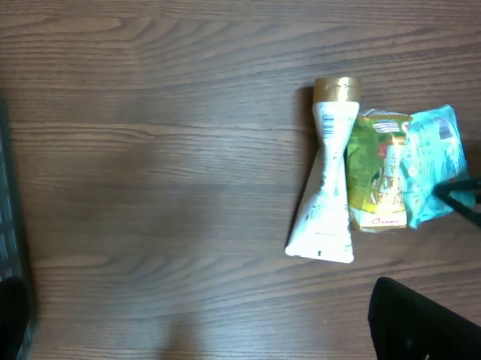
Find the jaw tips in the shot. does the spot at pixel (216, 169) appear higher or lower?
Higher.
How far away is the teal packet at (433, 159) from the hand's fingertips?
Roughly 39.4 cm.
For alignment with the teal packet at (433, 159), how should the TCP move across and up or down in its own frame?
Right: 27.5 cm; down: 6.8 cm.
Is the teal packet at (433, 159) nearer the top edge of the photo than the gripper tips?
Yes.
